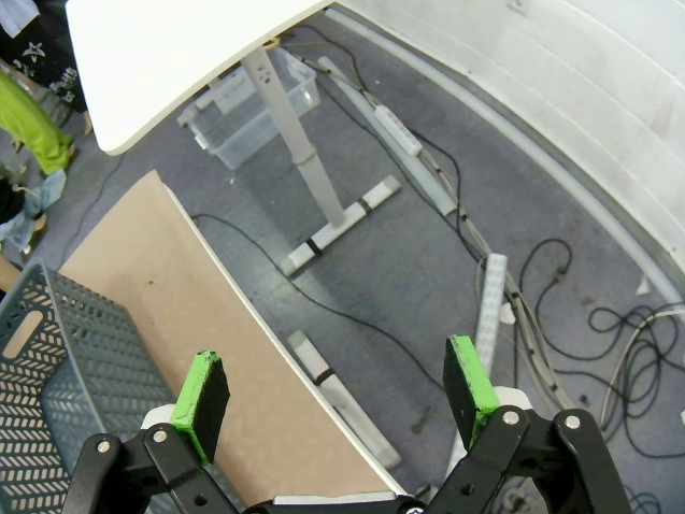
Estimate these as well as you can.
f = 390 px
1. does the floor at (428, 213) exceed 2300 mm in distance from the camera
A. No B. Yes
A
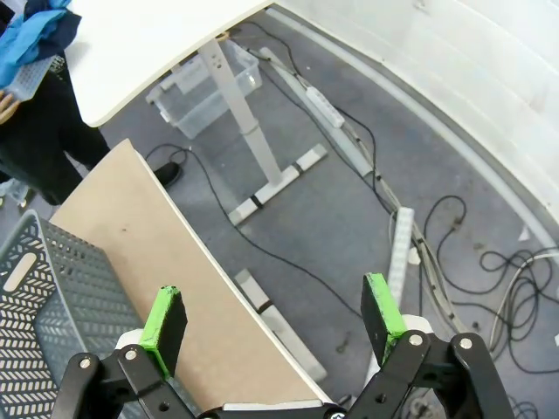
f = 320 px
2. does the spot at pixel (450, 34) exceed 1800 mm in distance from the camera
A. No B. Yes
A
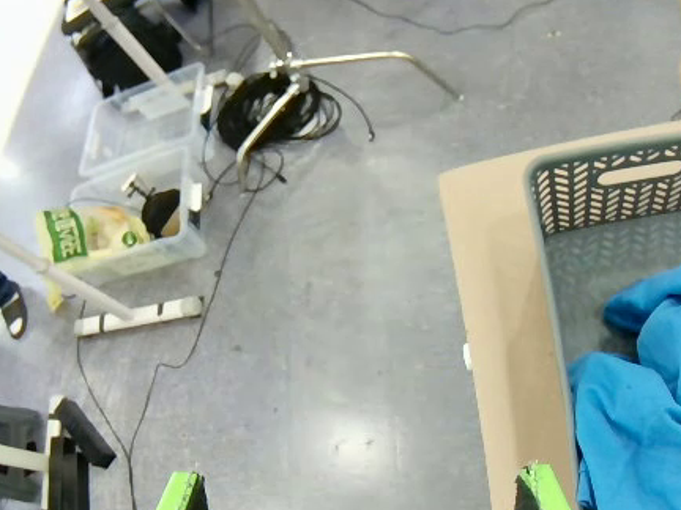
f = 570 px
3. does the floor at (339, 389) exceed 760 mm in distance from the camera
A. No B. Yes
B
